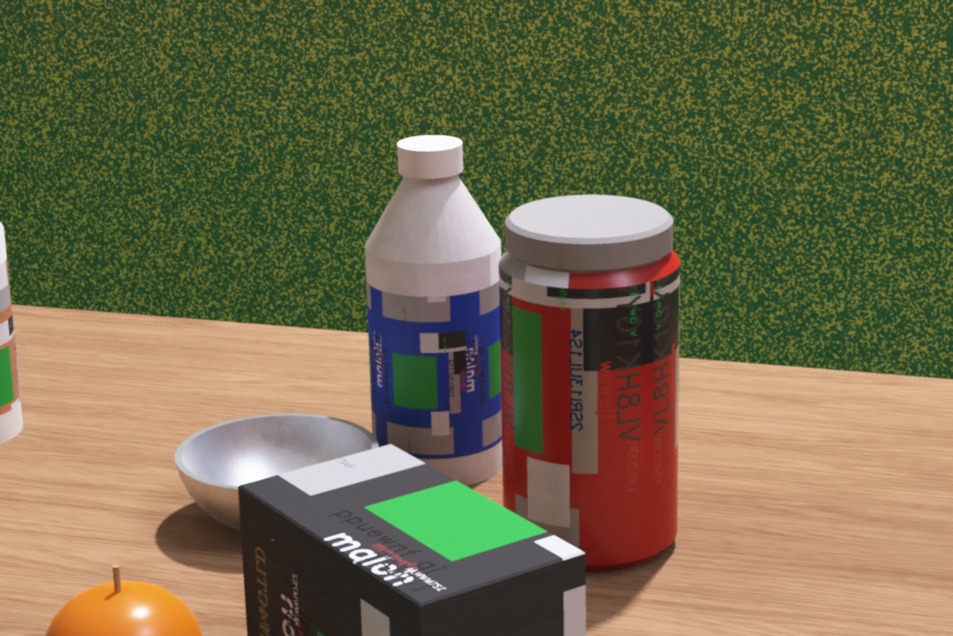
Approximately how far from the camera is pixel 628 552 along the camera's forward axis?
0.89m

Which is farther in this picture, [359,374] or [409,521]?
[359,374]

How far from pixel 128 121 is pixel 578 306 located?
68.8cm

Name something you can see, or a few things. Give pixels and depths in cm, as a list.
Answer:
- jar [592,374]: 86.1 cm

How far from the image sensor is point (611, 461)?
874 millimetres

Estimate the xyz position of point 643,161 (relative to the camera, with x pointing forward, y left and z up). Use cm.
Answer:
(136.4, -10.9, 10.1)

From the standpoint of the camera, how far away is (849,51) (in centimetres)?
130.2

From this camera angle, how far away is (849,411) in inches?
42.09

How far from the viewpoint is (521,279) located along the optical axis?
0.86m

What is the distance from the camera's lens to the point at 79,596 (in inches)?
30.16

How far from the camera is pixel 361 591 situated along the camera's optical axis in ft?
2.38

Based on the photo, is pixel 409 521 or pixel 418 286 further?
pixel 418 286

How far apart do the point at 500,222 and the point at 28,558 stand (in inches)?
21.89

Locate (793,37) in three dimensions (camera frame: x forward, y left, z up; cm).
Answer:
(131.0, -19.8, 17.5)

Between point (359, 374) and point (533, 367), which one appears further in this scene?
point (359, 374)

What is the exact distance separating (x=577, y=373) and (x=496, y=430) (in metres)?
0.14

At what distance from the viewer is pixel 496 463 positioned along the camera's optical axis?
3.279 feet

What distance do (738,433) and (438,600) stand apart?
1.240 feet
